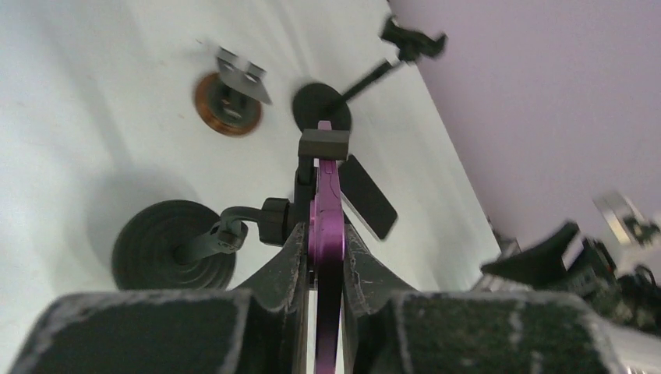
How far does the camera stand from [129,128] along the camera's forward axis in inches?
14.50

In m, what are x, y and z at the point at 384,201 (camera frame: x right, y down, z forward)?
(0.089, 0.023, 0.579)

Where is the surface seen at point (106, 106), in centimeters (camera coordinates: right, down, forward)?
(-24.6, -8.9, 36.1)

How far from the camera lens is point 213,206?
401 mm

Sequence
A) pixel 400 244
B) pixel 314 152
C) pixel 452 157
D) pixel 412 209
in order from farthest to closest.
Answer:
pixel 452 157
pixel 412 209
pixel 400 244
pixel 314 152

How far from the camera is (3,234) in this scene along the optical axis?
0.932ft

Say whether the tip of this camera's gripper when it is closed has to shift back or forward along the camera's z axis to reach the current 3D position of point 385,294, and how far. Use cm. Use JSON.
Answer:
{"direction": "back", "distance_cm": 7.7}

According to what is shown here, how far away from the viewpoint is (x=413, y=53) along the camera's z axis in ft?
1.28

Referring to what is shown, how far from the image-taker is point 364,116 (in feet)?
2.04

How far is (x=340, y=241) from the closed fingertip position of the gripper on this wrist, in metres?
0.05

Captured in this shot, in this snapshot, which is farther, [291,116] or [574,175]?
[574,175]

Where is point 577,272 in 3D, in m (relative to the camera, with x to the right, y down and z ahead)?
(0.258, 0.089, 0.349)

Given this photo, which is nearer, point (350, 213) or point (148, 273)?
point (148, 273)

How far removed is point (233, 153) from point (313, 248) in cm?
35.7

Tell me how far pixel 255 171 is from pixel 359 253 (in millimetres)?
367

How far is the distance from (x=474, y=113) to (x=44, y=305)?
2.761ft

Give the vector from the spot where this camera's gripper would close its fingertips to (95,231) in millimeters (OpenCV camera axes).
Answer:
(-229, 24, 174)

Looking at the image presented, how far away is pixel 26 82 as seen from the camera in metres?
0.32

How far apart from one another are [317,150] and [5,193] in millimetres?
314

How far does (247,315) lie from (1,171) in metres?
0.38

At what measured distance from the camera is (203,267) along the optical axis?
33.5cm

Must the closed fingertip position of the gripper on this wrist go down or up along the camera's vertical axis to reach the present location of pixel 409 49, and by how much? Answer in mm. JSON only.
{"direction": "up", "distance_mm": 178}

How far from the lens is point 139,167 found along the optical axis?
0.36 metres

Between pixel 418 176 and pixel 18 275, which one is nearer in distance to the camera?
pixel 18 275

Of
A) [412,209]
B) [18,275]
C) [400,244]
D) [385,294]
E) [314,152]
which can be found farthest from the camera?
[412,209]

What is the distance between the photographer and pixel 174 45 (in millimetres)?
430

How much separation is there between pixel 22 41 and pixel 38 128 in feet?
0.30
